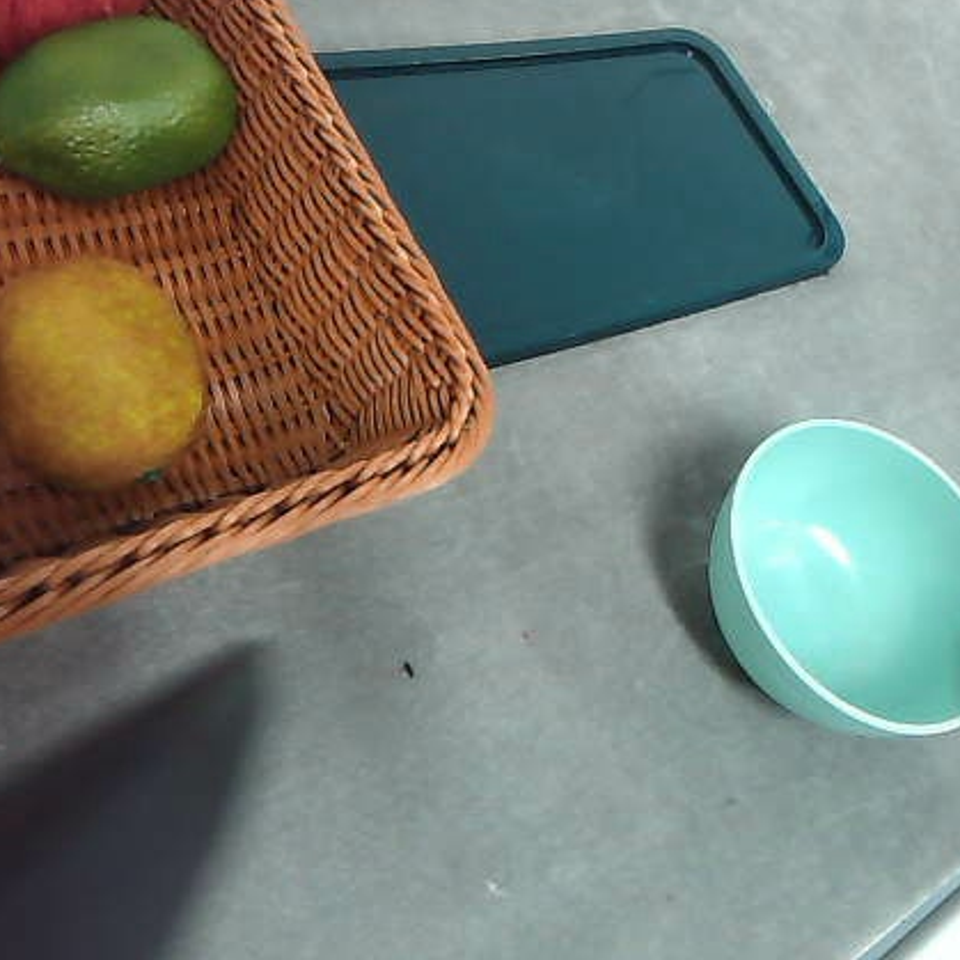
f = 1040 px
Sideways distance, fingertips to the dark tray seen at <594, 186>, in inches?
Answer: Left 0.7 inches.
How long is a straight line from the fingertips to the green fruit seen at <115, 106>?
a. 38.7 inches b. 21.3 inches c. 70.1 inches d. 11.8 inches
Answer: d. 11.8 inches
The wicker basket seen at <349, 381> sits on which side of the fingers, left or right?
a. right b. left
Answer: b. left
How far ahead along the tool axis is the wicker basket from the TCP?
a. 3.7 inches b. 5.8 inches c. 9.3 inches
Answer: c. 9.3 inches
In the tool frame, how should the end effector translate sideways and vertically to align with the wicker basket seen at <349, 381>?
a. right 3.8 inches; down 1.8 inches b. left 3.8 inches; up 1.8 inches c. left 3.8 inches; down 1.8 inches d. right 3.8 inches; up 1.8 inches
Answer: c. left 3.8 inches; down 1.8 inches
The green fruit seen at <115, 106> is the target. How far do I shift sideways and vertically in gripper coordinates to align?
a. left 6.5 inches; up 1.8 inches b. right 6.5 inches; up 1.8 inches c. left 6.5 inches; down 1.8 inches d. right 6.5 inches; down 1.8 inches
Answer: a. left 6.5 inches; up 1.8 inches
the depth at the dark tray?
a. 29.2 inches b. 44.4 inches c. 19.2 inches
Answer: c. 19.2 inches
